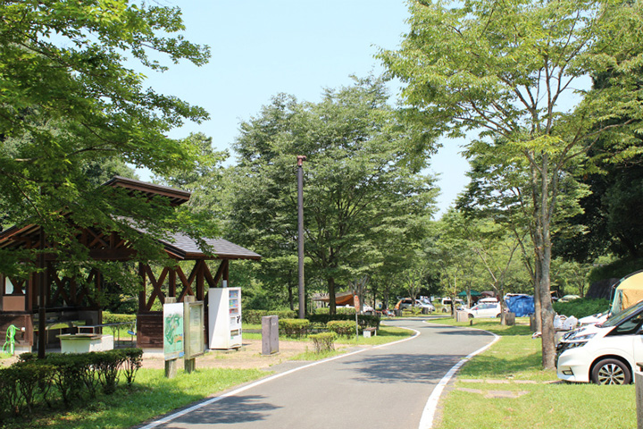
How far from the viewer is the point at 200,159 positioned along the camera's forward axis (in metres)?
8.30

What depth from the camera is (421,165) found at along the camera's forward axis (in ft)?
54.1

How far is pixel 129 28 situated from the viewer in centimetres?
657

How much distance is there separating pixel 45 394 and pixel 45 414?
296mm

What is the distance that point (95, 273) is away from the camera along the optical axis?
1809cm

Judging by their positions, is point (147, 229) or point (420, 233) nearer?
point (147, 229)

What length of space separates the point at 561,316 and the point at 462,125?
45.0 feet

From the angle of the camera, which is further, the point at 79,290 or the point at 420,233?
the point at 420,233

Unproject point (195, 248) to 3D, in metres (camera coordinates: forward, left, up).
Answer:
(17.22, 4.07, -1.08)

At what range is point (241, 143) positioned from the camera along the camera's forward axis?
1586 inches

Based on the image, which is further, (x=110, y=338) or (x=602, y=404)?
(x=110, y=338)

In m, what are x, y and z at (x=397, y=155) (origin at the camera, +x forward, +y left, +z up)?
(28.67, -4.10, 3.19)

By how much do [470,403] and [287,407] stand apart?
3024 millimetres

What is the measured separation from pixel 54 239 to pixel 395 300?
6924 cm

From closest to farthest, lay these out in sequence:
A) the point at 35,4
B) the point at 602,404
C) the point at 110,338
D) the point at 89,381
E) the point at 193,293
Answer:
1. the point at 35,4
2. the point at 602,404
3. the point at 89,381
4. the point at 110,338
5. the point at 193,293

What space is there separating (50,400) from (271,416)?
12.2 ft

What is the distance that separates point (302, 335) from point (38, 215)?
56.9 feet

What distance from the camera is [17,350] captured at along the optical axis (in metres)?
17.3

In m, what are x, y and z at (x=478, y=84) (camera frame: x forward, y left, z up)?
(12.45, -3.65, 3.03)

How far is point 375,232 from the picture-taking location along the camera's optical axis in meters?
27.9

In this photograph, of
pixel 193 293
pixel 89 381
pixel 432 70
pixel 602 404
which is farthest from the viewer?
pixel 193 293

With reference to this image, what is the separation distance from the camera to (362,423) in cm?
766

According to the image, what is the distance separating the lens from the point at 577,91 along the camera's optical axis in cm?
1380
